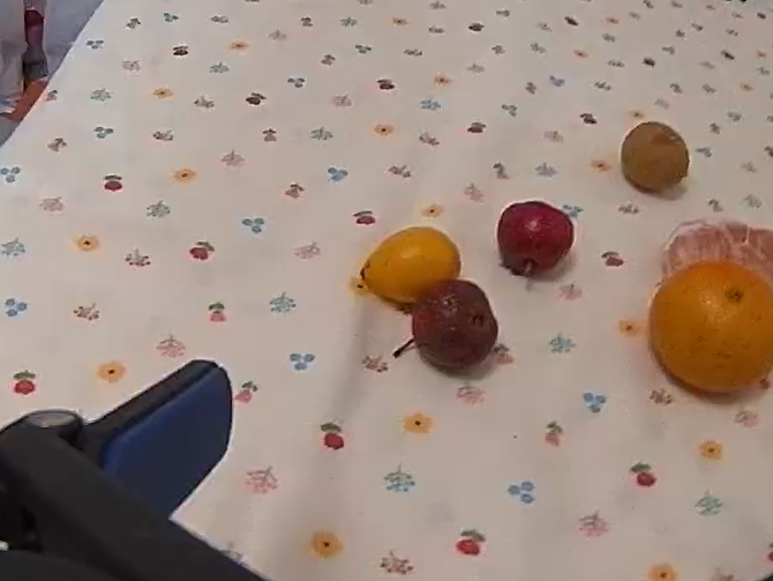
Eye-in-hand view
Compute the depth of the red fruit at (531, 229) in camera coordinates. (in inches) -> ~10.9 inches
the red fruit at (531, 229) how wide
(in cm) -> ~2.5 centimetres
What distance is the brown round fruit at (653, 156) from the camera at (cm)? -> ~32.9 centimetres
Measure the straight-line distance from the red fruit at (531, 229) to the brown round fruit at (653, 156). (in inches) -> ~2.9 inches
